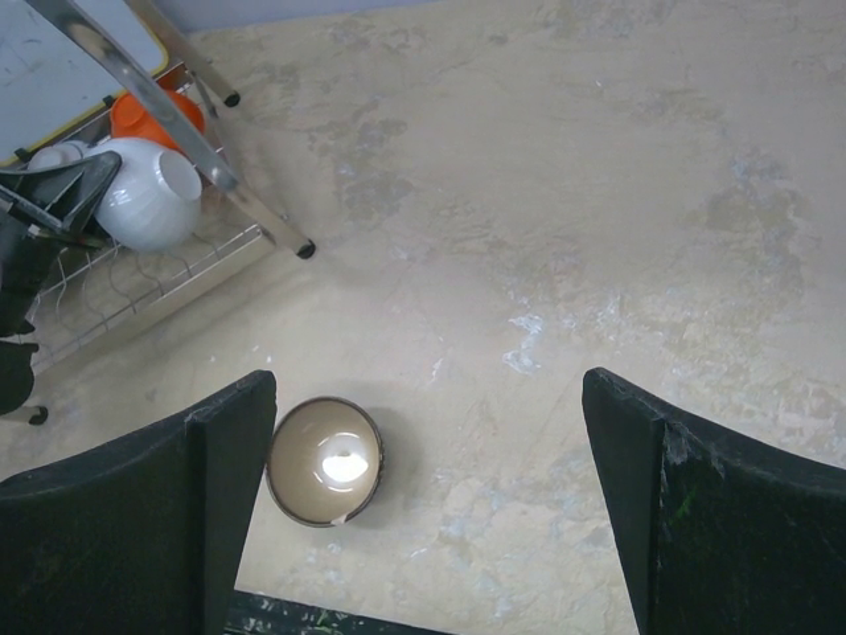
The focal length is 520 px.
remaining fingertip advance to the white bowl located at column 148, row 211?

30.5 cm

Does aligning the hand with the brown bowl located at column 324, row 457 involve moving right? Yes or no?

no

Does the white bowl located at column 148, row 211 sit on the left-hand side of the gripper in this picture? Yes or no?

yes

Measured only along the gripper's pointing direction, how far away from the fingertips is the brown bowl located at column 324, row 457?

14.0 cm

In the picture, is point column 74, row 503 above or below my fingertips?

below

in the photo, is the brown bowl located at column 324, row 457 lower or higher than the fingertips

lower

